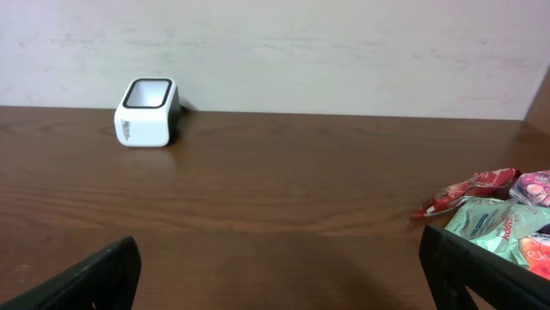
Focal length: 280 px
**How far ahead of the fingertips is the packet at (485, 218), measured along the gripper's pointing direction?**
The along-axis distance from the fingertips to the packet at (485, 218) works out to 17.8 cm.

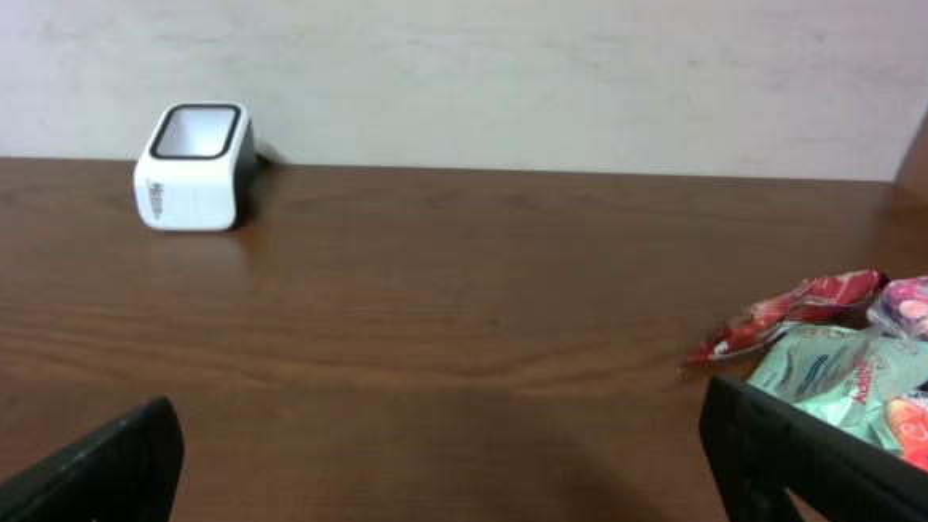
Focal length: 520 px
**How far ahead of the fingertips is the scanner, measured along the gripper's pointing direction?**
The along-axis distance from the fingertips to the scanner works out to 36.7 cm.

